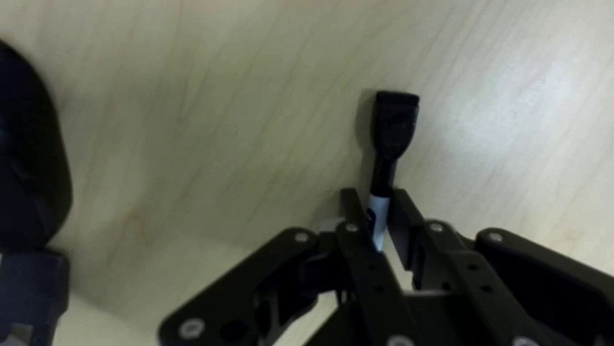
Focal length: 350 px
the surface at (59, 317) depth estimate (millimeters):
176
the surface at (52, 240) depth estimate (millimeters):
173
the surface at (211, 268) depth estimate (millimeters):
181
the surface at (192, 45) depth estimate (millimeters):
150
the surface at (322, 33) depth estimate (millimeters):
151
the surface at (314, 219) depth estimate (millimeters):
176
